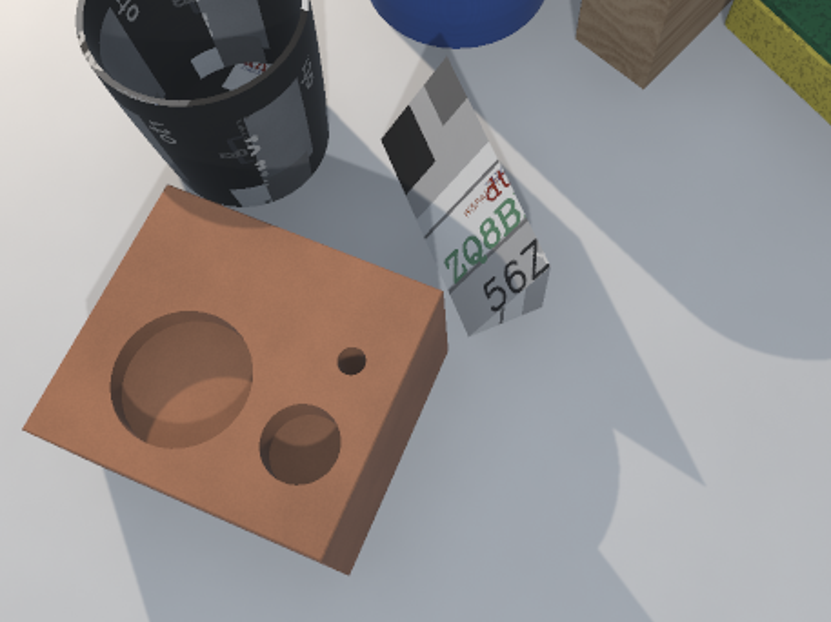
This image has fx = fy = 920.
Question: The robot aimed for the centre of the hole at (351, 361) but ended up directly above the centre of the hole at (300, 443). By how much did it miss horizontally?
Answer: 3 centimeters

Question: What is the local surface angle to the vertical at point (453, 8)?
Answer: 3°

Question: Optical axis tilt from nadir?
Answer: 20°

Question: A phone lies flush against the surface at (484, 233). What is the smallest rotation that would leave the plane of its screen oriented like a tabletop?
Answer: 53°

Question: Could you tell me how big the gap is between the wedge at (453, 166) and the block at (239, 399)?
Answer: 1 centimeter

